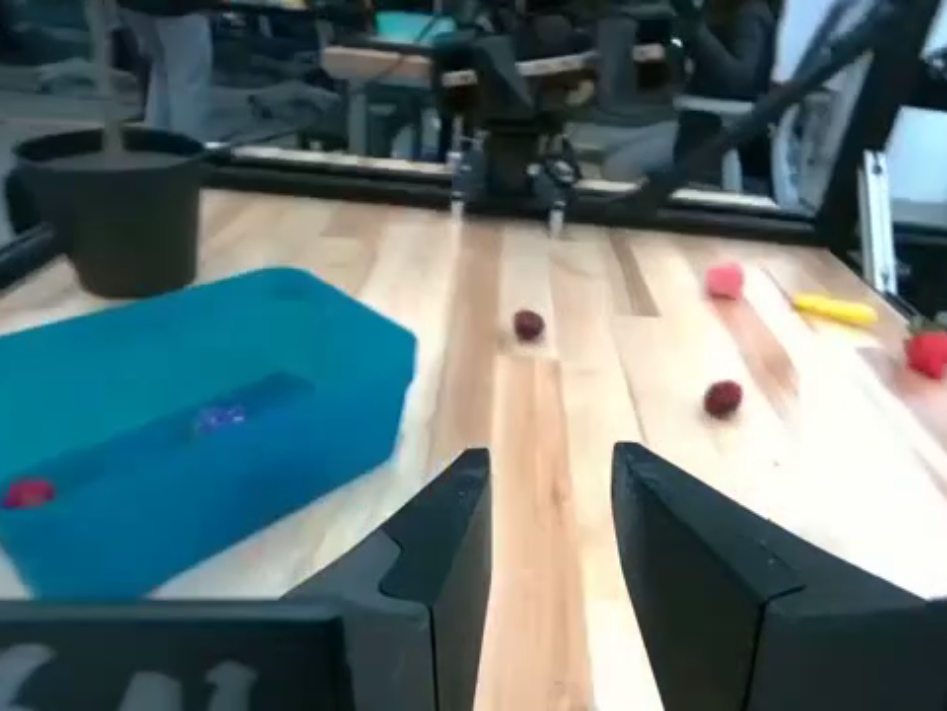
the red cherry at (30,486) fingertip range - 11.1 inches
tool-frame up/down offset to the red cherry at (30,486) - 3.7 inches down
